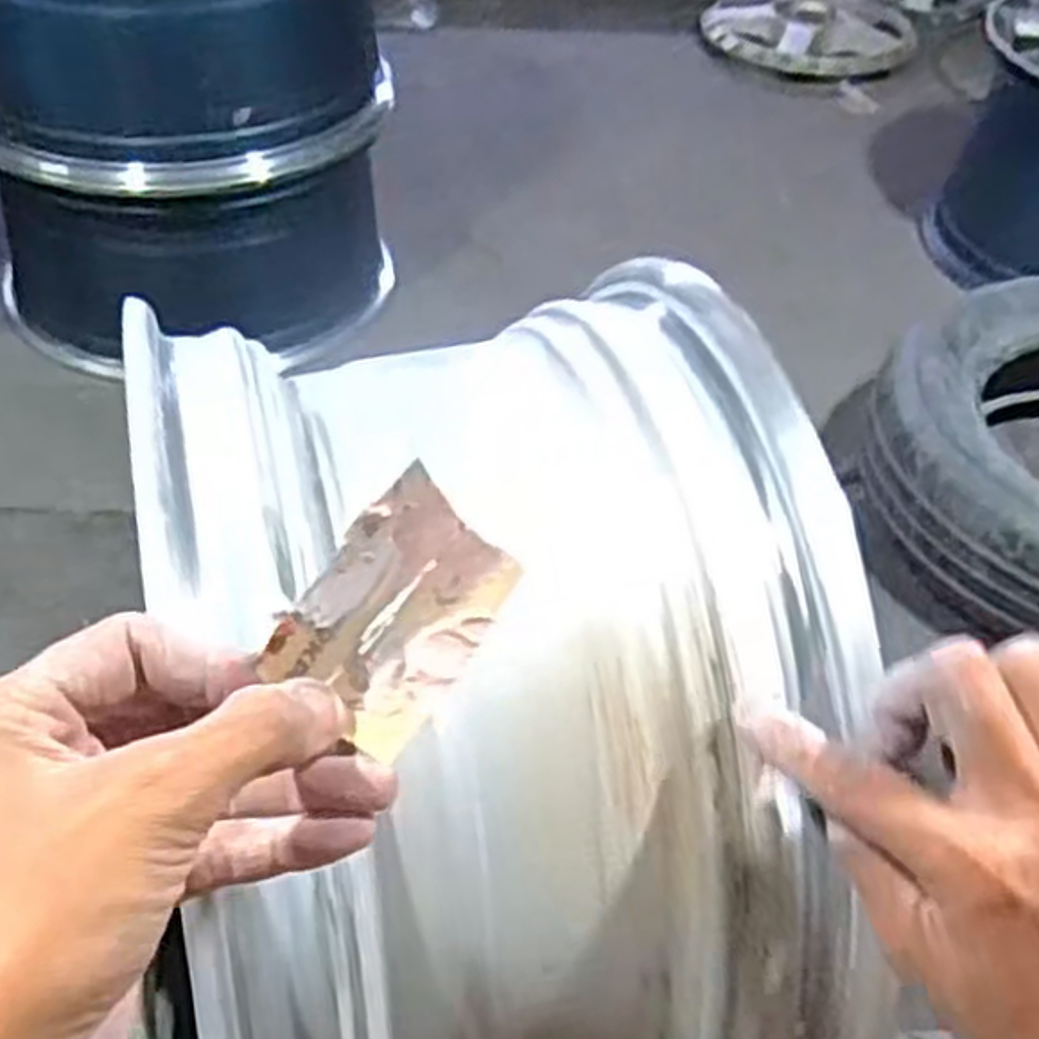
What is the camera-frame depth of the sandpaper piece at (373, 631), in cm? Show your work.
Edges: (424, 467), (260, 680)
Physical size across the view: about 6.9 cm
Size in pixels = sqrt((424 - 260)^2 + (680 - 467)^2) = 269 px
Focal length: about 1190 px
Distance = focal length * physical size / size in pixels = 1190 * 6.9 / 269 = 30.5 cm
